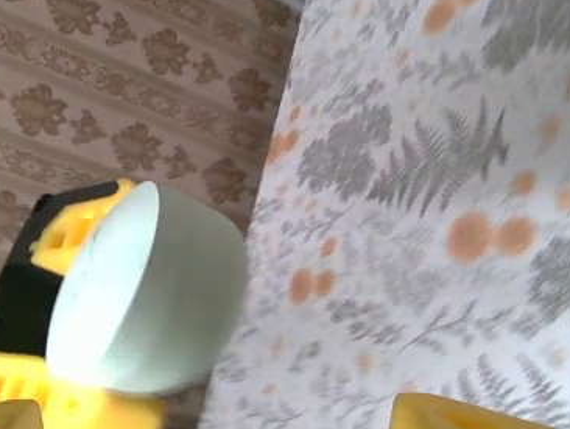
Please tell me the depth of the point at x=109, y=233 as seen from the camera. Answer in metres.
approx. 0.130 m
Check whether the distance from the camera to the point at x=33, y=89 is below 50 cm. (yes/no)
no
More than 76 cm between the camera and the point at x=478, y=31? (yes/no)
no
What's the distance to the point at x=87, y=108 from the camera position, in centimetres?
approx. 76.4 cm
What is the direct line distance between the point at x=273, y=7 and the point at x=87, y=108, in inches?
approx. 13.3 in
